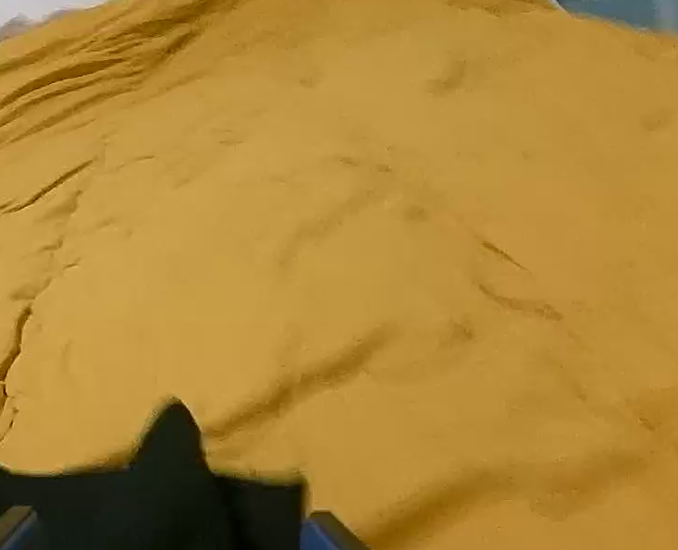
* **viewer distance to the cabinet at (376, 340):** not visible
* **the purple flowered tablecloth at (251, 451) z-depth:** not visible
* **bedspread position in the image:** (366, 199)
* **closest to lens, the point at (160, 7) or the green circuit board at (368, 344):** not in the image
